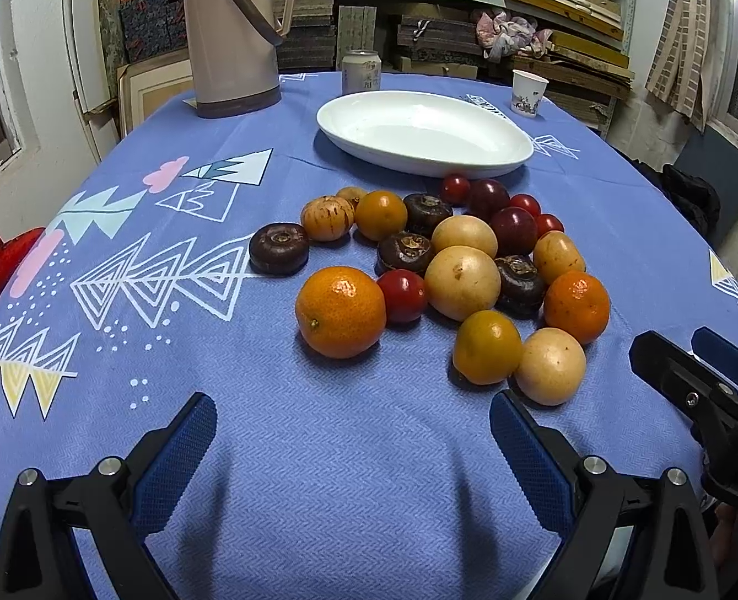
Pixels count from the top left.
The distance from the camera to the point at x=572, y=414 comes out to 16.0 cm.
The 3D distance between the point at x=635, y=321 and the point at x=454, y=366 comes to 17.1 cm.
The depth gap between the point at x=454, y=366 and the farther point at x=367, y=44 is 100.4 cm.
